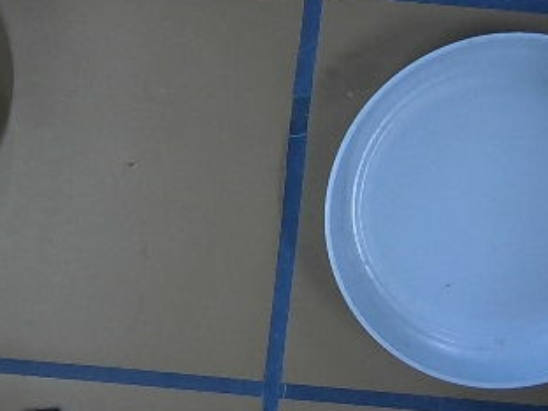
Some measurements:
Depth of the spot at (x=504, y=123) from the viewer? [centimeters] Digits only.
45.9

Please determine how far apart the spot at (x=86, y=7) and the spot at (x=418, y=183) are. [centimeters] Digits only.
21.2

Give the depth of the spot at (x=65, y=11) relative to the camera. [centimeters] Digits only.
44.2

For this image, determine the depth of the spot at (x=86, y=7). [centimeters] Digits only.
44.2

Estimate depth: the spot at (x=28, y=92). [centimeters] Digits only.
45.3

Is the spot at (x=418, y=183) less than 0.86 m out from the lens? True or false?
True.

